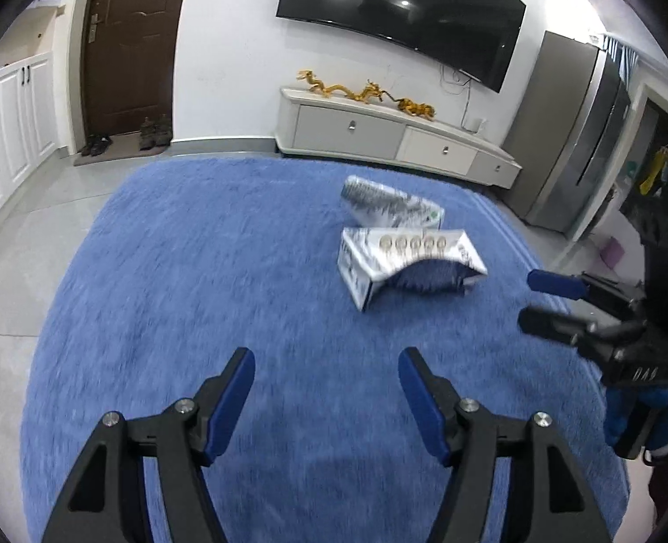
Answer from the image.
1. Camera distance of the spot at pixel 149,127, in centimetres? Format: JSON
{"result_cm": 127.6}
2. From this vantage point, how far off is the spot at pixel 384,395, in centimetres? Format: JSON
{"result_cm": 15.7}
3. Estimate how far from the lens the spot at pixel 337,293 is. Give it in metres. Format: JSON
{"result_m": 0.208}
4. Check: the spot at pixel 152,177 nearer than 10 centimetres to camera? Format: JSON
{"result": false}
